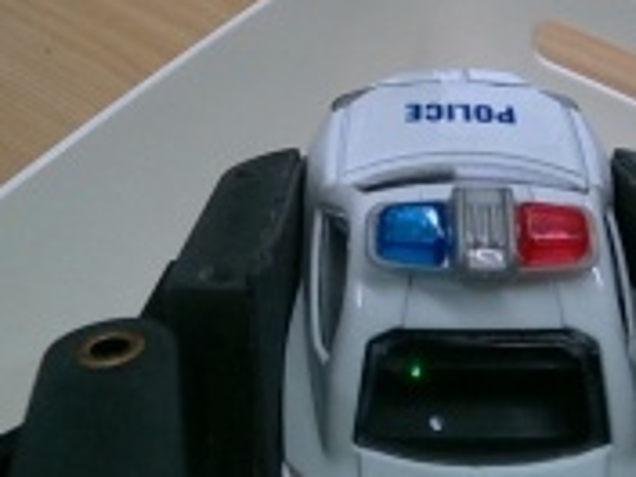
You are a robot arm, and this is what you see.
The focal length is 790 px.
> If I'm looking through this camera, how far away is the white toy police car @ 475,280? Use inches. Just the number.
2.8
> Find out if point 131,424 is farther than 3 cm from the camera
yes
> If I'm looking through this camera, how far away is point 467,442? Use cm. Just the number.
6.8
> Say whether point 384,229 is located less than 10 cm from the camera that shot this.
yes
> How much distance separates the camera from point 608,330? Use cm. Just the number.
7.0
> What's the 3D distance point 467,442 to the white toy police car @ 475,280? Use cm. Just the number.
1.4
